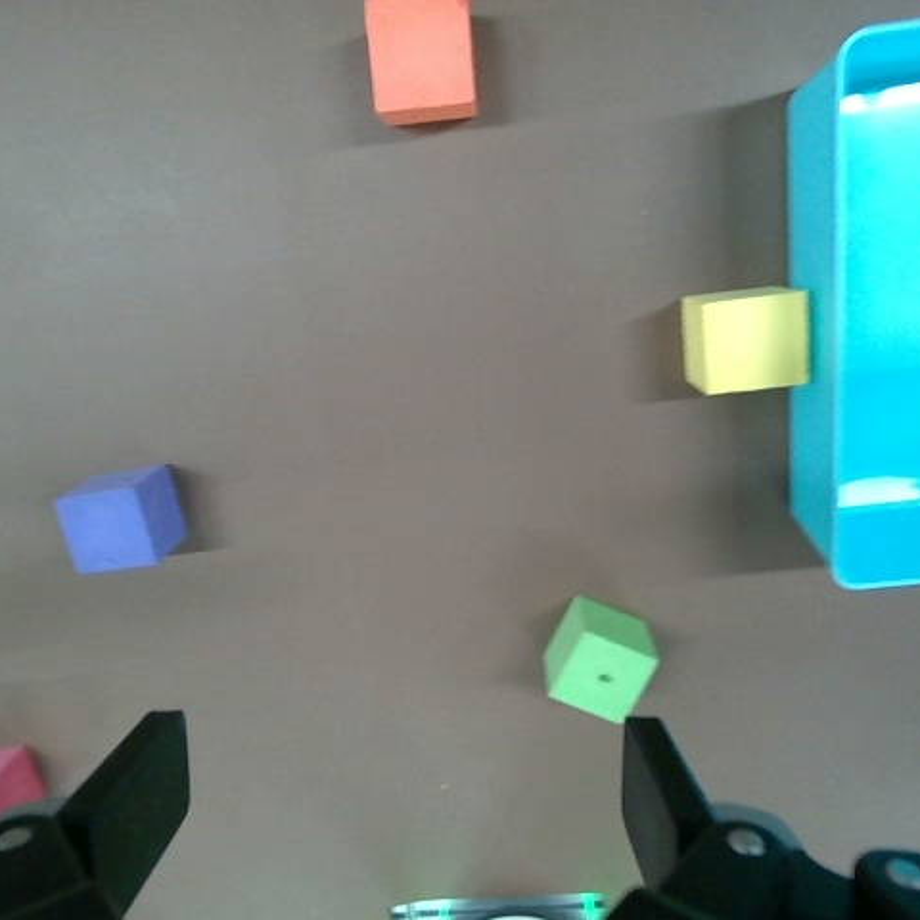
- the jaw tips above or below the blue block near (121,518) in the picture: Below.
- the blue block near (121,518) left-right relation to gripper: Left.
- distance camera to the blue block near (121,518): 0.526 m.
